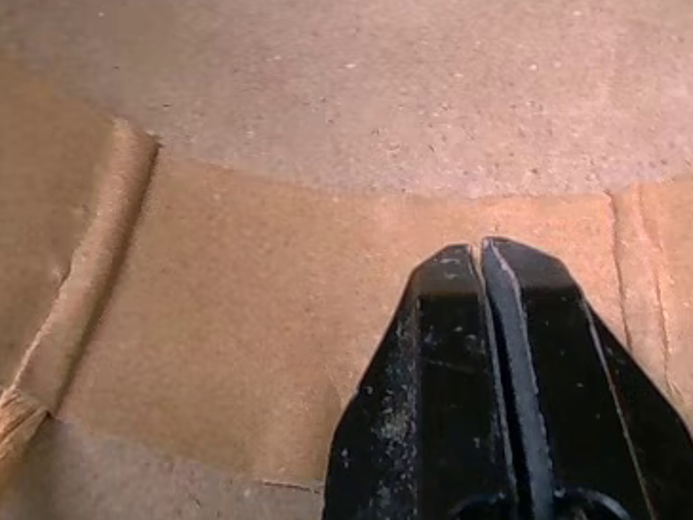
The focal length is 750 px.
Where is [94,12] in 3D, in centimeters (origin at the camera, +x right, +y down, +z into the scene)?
(-4.6, -4.5, 13.6)

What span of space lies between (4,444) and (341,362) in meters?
0.041

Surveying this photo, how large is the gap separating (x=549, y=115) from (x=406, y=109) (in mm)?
24

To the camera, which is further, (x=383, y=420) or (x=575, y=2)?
(x=575, y=2)

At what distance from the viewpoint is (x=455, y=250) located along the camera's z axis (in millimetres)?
87

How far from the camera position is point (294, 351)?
0.339ft

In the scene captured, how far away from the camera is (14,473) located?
0.308ft

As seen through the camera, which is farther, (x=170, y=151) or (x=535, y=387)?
(x=170, y=151)

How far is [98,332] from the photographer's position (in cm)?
10.5

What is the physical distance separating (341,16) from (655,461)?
10.0 cm

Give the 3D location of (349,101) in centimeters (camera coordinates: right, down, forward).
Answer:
(0.0, -2.7, 12.7)

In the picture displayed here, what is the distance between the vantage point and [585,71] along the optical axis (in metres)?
0.121

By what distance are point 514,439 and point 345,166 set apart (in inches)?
2.57

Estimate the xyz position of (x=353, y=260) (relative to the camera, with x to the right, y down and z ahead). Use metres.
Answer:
(0.001, 0.000, 0.112)

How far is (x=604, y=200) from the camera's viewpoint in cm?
10.8

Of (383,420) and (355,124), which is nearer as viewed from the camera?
(383,420)

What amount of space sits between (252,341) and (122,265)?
0.076ft

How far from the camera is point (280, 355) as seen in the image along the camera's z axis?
4.07 inches

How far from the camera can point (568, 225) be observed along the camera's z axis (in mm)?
107

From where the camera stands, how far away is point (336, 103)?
0.417 ft
